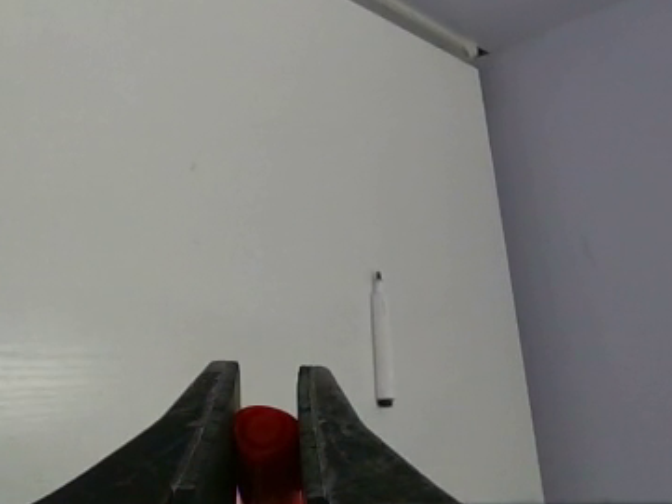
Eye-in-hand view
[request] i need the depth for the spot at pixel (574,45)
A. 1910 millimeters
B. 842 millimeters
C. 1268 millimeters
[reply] B
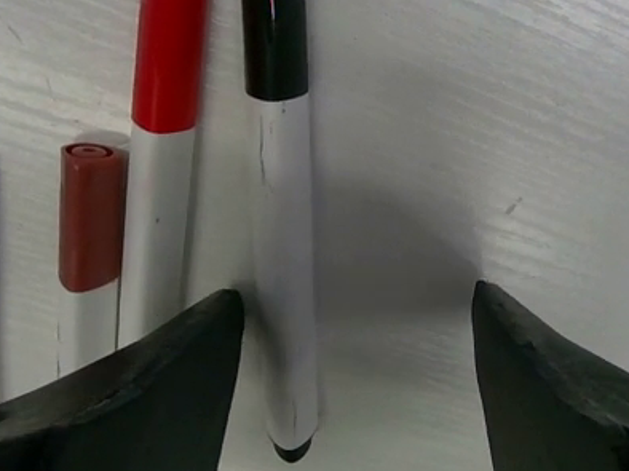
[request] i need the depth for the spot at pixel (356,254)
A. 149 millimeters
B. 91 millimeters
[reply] A
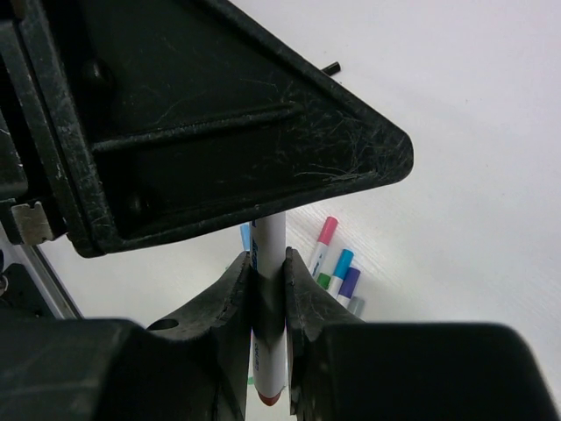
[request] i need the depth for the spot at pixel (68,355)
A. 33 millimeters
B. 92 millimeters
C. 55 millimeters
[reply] A
